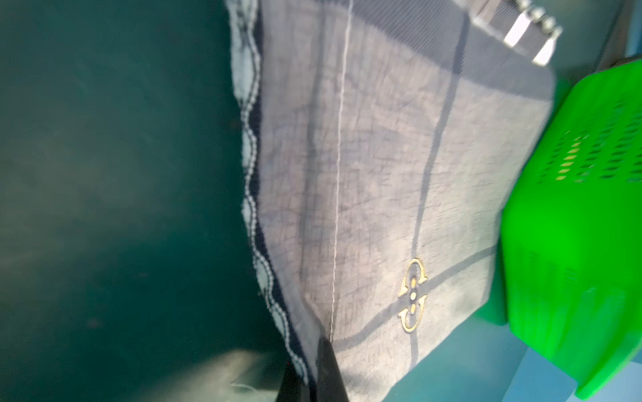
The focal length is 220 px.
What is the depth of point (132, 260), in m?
0.060
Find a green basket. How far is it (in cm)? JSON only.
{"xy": [571, 221], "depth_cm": 16.2}
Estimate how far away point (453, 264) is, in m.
0.159
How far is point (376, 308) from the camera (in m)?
0.109
